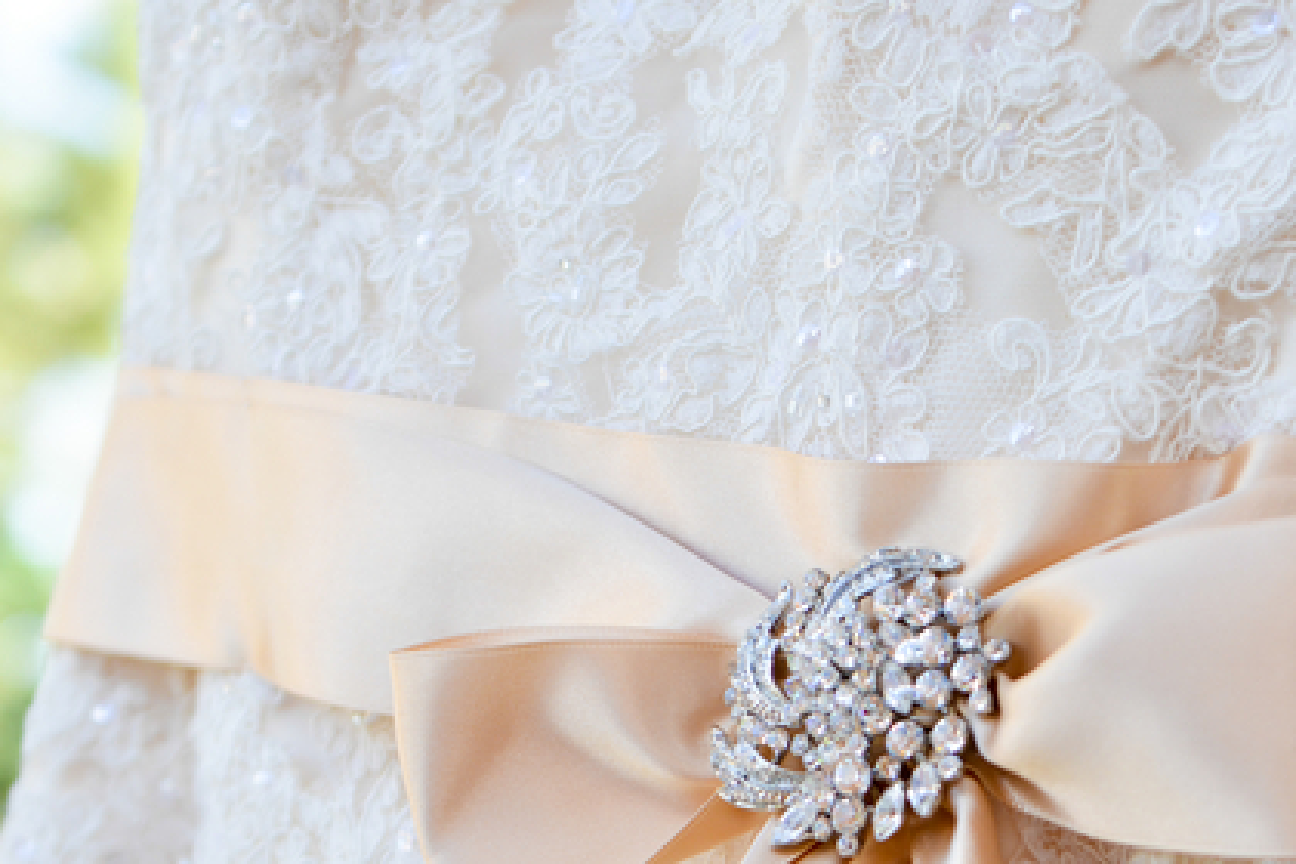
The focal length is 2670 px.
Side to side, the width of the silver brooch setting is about 48 mm.
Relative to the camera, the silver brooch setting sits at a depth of 506 mm.
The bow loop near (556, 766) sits 535 mm from the camera.
